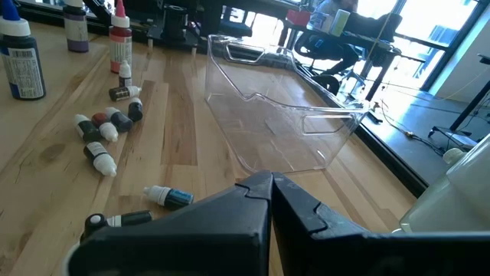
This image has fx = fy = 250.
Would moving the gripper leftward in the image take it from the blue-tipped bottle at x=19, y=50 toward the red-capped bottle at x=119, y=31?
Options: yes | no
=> no
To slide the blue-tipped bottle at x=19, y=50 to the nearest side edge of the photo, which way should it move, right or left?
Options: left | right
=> left
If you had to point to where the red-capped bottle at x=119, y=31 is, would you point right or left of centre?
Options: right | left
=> left
